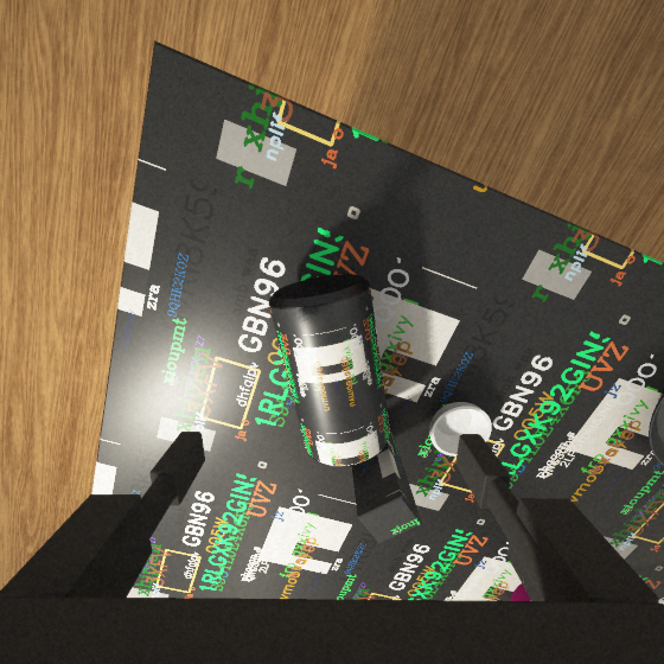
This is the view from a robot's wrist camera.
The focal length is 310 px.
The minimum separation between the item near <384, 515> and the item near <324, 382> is 0.3 inches.
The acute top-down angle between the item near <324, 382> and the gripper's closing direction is 79 deg.
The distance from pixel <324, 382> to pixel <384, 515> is 3.7 inches.
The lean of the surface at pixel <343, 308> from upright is 66 deg.
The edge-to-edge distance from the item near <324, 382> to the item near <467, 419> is 1.7 inches.
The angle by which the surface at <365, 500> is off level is 90 deg.
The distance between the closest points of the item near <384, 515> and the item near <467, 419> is 1.2 inches.
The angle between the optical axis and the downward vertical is 20 deg.
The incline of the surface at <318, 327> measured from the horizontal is 4 deg.
